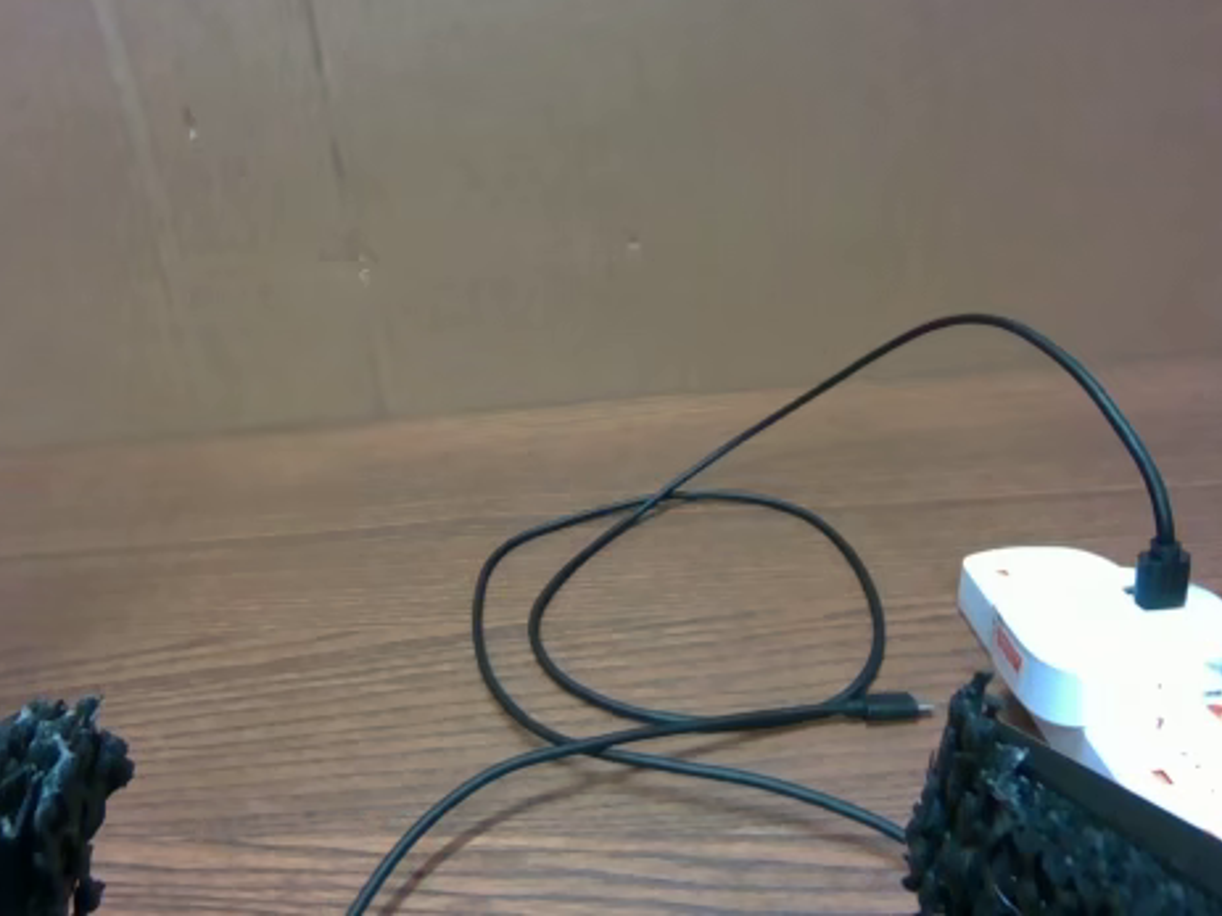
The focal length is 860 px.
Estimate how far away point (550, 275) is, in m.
0.604
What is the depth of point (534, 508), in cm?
50.7
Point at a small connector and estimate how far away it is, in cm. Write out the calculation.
Position in the image: (1165, 560)
Opposite edges: (1161, 542), (1161, 608)
Size in the image = 608 − 542 = 66 px
True size ≈ 2.2 cm
Depth = focal length × true size / size in the image = 860 × 2.2 / 66 = 28.7 cm
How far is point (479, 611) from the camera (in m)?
0.422
